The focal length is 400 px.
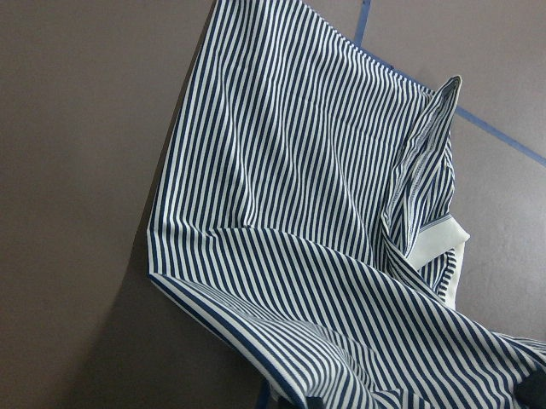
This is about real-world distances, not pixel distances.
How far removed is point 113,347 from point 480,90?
49.2cm

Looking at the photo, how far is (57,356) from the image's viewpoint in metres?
0.282

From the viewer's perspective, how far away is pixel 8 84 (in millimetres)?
279

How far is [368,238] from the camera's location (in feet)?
1.267

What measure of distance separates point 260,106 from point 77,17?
0.157 m

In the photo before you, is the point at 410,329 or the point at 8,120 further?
the point at 410,329

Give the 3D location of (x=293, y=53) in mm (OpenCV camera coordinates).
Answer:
(18, -144, 372)

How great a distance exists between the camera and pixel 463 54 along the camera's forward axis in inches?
18.97

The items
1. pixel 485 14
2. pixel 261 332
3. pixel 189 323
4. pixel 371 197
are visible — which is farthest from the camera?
pixel 485 14

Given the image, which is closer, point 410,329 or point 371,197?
point 410,329

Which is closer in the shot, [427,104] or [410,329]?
[410,329]

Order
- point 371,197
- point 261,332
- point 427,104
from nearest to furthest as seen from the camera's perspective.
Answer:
point 261,332 → point 371,197 → point 427,104

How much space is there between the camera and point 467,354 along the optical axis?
33.6 centimetres

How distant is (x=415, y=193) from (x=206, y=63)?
247 millimetres

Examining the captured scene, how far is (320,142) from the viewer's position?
37.3cm

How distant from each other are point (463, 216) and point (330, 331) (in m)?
0.236

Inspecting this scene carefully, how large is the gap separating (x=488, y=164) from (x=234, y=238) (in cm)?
34.5

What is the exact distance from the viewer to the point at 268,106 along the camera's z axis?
1.148 feet

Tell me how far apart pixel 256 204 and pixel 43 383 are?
0.204 m

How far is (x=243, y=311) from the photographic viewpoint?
0.280 m

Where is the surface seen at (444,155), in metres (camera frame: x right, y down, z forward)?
(0.193, -0.058, 0.447)

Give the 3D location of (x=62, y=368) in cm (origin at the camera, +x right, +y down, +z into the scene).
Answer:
(-15.0, 11.6, 28.2)

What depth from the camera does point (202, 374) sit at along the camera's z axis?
324 millimetres
